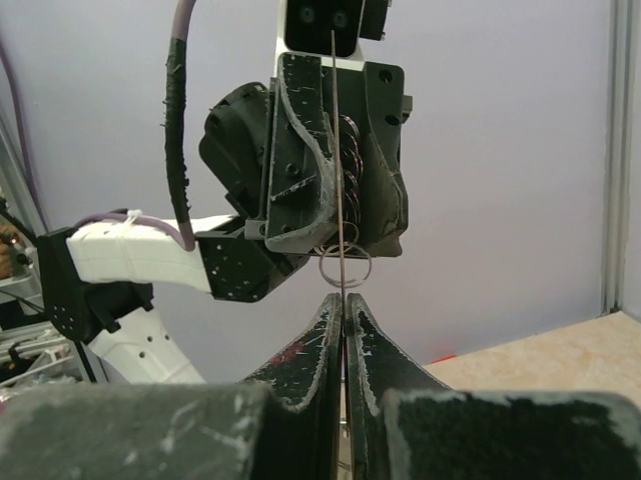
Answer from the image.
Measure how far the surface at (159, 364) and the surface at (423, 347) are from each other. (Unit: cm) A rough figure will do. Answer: 54 centimeters
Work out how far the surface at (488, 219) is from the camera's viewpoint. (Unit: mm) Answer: 799 millimeters
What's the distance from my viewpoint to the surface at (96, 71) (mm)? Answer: 650 millimeters
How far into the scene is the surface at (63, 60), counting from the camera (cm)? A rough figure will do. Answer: 64 centimeters
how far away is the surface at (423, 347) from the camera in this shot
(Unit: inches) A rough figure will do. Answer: 34 inches
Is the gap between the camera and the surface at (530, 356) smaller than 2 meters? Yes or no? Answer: yes
